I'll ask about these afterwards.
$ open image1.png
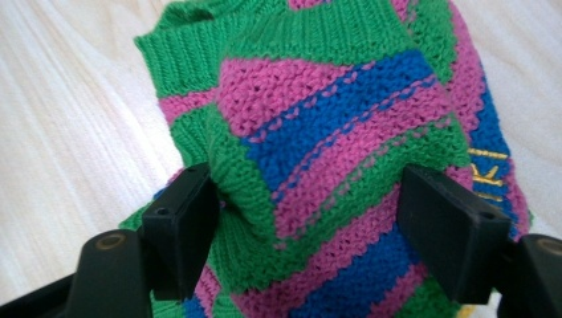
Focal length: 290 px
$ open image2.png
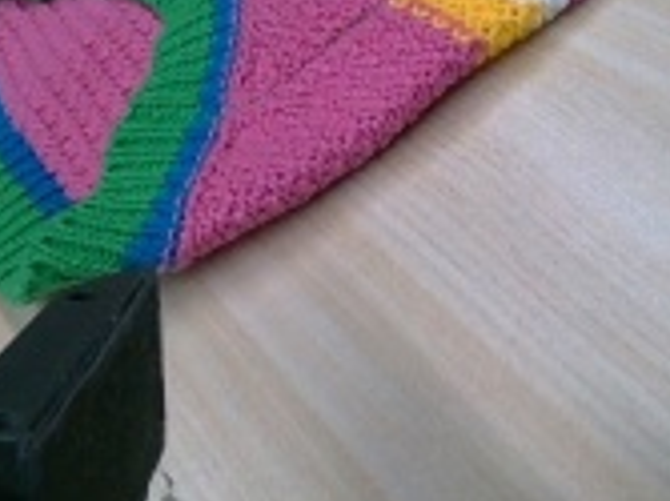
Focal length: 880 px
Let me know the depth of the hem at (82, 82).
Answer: 206 millimeters
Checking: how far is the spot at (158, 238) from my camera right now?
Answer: 163 millimeters
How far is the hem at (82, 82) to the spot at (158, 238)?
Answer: 63 millimeters
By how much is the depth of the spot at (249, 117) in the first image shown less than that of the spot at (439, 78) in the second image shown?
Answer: 86 millimeters
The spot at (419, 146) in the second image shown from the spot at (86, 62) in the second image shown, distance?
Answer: 90 millimeters
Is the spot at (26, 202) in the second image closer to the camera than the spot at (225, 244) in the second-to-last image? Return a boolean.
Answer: false
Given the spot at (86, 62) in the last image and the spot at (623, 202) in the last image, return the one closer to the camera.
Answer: the spot at (623, 202) in the last image
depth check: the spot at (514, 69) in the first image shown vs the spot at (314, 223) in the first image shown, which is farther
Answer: the spot at (514, 69) in the first image shown
